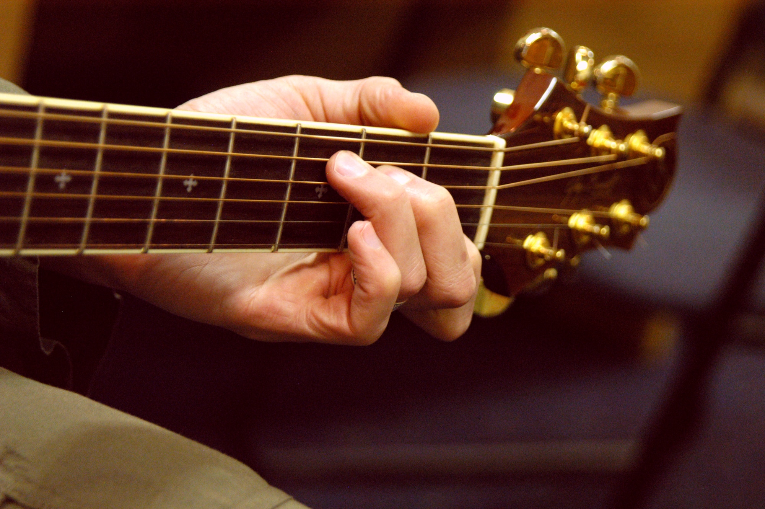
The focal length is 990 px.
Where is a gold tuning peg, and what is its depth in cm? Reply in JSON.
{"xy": [540, 49], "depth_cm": 37.5}
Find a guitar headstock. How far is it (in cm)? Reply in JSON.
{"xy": [572, 161], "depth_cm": 38.6}
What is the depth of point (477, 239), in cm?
36.8
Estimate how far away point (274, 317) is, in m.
0.354
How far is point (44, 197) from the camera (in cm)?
27.6
